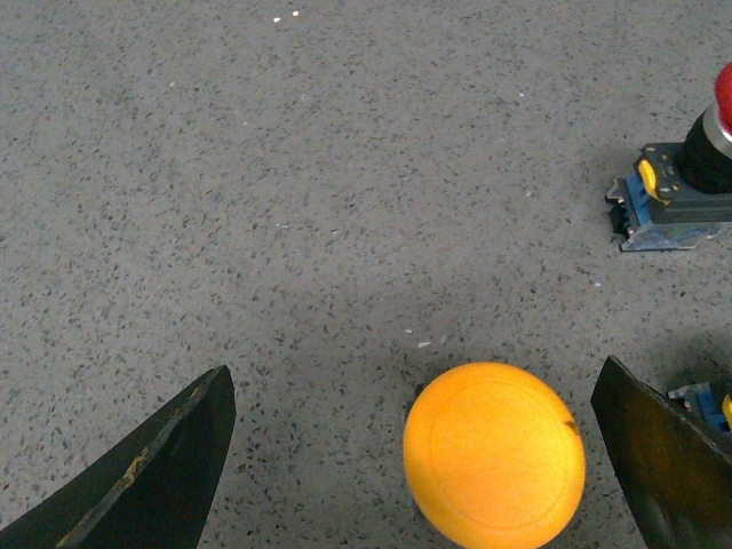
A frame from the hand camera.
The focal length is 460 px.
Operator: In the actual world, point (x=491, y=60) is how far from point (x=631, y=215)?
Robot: Point (x=631, y=215) lies at a distance from point (x=491, y=60) of about 11.5 cm.
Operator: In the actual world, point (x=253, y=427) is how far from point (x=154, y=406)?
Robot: Point (x=154, y=406) lies at a distance from point (x=253, y=427) of about 3.8 cm.
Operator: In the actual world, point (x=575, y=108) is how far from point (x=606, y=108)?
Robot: Point (x=606, y=108) lies at a distance from point (x=575, y=108) of about 1.5 cm.
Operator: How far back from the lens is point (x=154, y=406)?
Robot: The range from the camera to point (x=154, y=406) is 16.8 cm.
